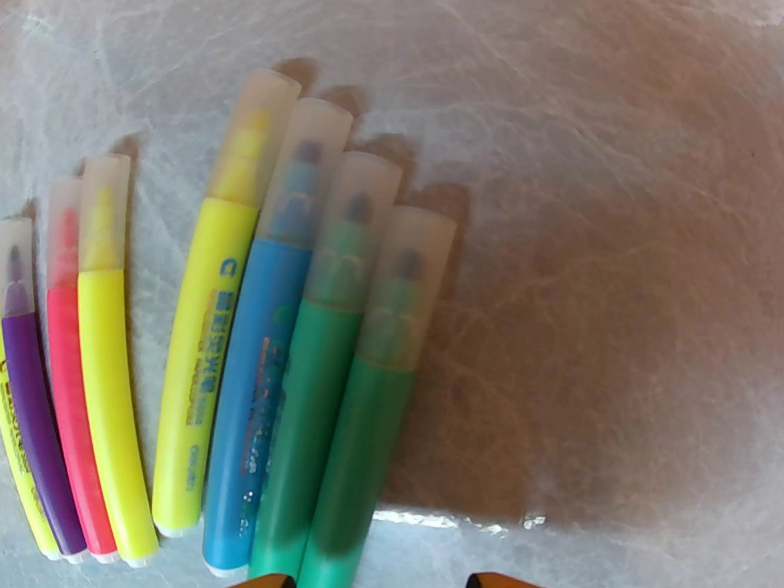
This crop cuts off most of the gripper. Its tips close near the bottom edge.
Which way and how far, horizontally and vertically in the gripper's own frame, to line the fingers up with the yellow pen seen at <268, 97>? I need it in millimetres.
You'd move 29 millimetres left and 100 millimetres up.
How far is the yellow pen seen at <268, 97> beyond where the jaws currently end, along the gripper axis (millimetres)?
Roughly 65 millimetres.
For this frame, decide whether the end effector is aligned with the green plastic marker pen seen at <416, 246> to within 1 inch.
no
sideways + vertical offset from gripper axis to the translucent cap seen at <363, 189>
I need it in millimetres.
It's 3 millimetres left and 74 millimetres up.
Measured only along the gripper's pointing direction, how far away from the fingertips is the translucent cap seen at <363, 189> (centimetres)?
The translucent cap seen at <363, 189>: 5.3 centimetres.
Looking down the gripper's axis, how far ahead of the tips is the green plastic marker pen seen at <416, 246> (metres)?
About 0.046 metres, forward only.
